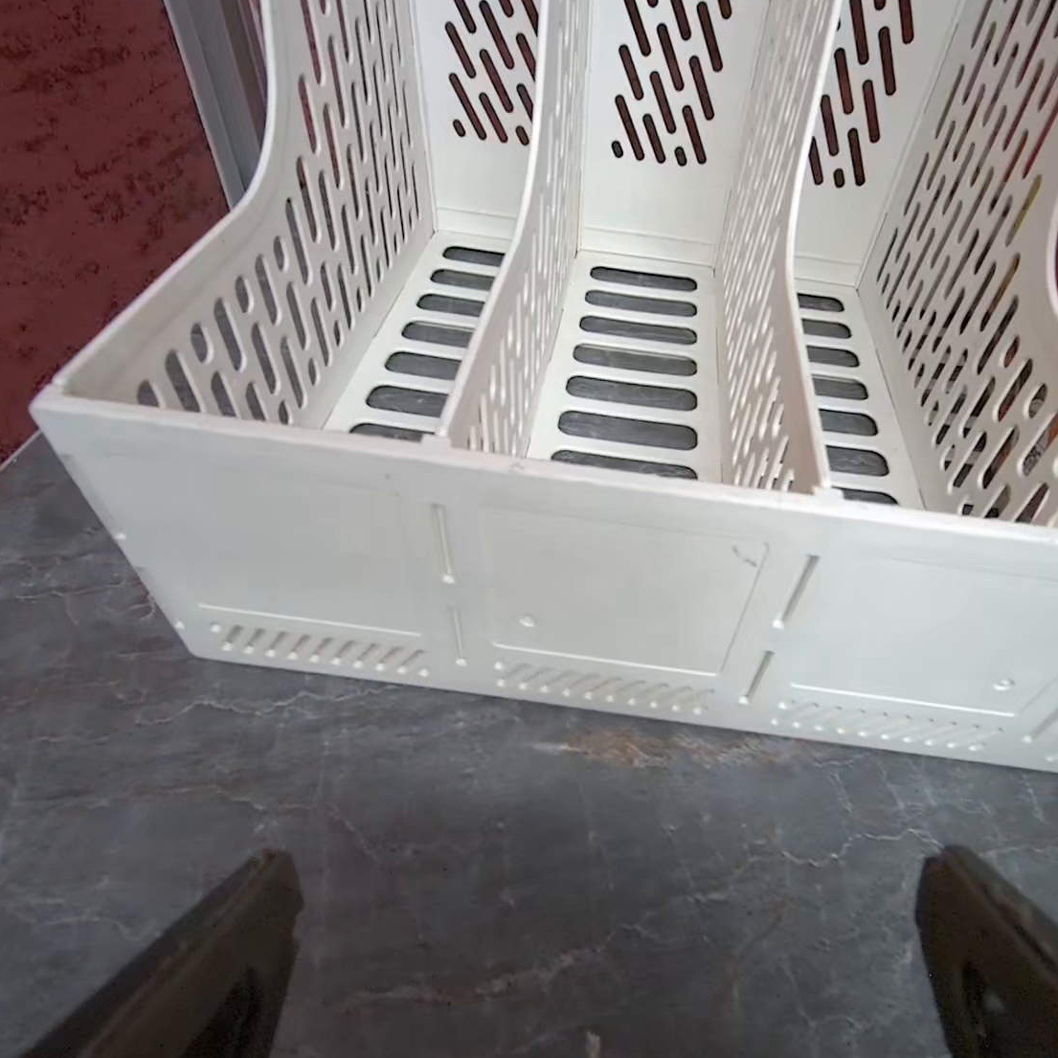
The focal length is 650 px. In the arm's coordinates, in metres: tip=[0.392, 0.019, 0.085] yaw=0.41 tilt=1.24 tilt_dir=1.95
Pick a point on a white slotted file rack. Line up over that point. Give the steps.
White slotted file rack: pixel (650, 205)
Spot straight below the gripper: (579, 990)
Offset right in the image ≈ 0.024 m
Offset up in the image ≈ 0.316 m
Image right, in the arm's axes = (cos(yaw), sin(yaw)) = (cos(0.41), sin(0.41)) = (0.917, 0.399)
Image up, in the arm's axes = (-sin(yaw), cos(yaw)) = (-0.399, 0.917)
Move = offset right × image right + offset up × image up = 0.024 × (0.917, 0.399) + 0.316 × (-0.399, 0.917) = (-0.104, 0.299) m
New position = tip + move = (0.392, 0.019) + (-0.104, 0.299) = (0.288, 0.318) m
Distance to move = √((-0.104)² + 0.299²) = 0.317 m
Lined up before the move (within 0.02 m)? 0.317 ≥ 0.02, so no
